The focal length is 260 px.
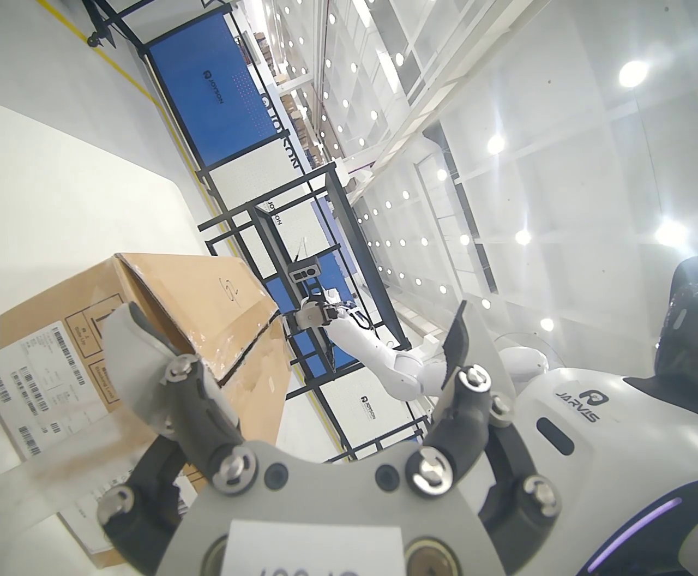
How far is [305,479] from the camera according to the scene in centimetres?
5.5

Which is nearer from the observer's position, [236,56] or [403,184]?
[236,56]

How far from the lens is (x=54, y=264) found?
0.947 feet

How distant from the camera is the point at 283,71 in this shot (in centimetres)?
506.5

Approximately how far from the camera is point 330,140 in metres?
5.735

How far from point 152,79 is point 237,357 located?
12.999 feet

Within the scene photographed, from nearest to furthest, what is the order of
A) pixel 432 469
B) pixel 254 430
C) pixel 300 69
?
pixel 432 469 → pixel 254 430 → pixel 300 69

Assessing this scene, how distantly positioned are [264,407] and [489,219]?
5157 millimetres

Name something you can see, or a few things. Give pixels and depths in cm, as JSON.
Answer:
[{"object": "box", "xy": [180, 306], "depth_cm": 20.5}]

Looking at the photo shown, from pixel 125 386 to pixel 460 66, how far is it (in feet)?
16.314

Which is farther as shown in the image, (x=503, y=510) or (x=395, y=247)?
(x=395, y=247)

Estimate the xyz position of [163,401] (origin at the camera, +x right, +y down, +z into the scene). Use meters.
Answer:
(-0.054, 0.035, 0.081)

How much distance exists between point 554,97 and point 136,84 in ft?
15.155

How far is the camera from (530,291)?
4.268m

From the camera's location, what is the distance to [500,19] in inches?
105.99

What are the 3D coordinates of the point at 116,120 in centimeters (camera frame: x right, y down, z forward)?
(-156.1, -123.6, 174.8)

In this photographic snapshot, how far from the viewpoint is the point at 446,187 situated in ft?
15.843

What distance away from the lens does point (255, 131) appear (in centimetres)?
285.1
